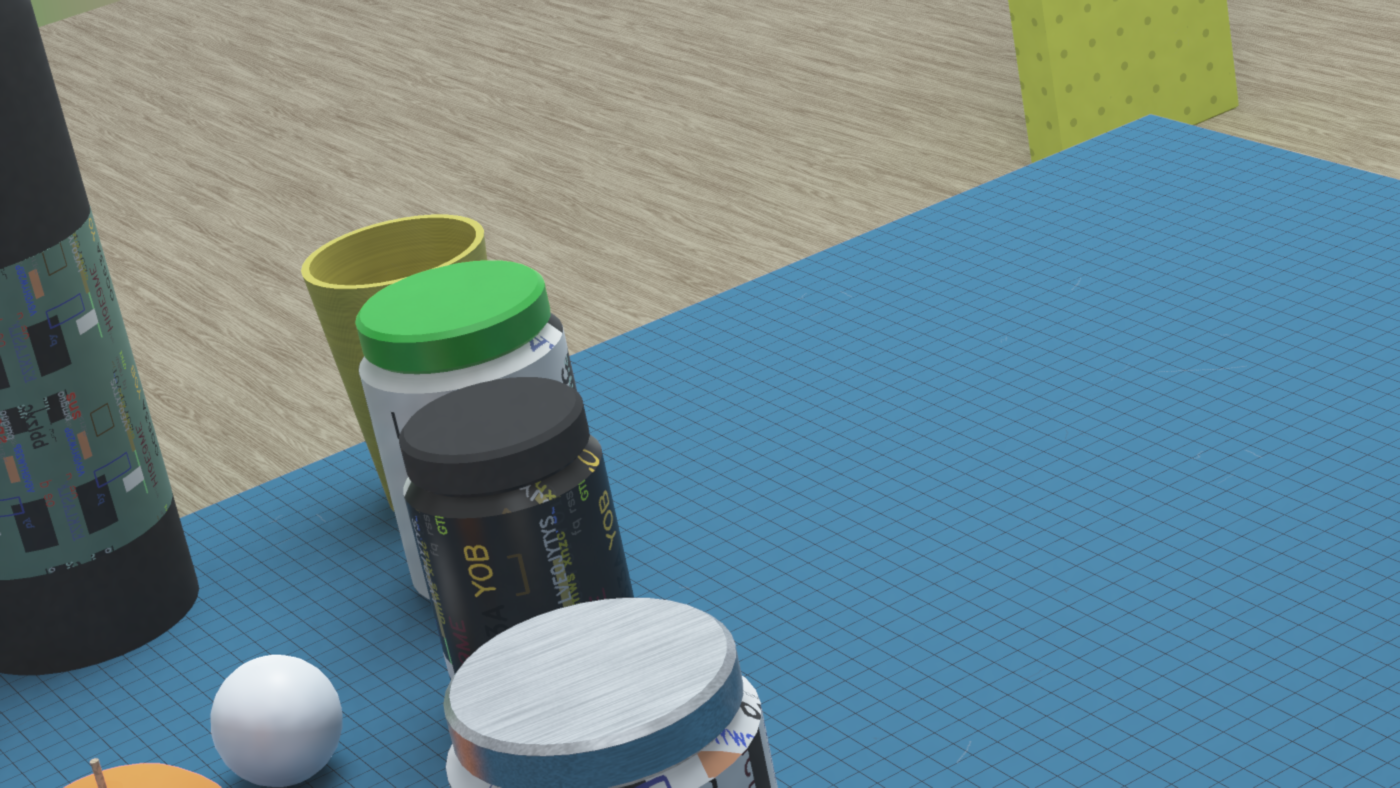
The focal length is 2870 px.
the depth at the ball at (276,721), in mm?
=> 917
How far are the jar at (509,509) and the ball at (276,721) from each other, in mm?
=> 104
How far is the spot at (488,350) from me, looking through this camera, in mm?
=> 985
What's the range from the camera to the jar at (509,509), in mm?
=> 897
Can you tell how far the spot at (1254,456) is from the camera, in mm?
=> 1029
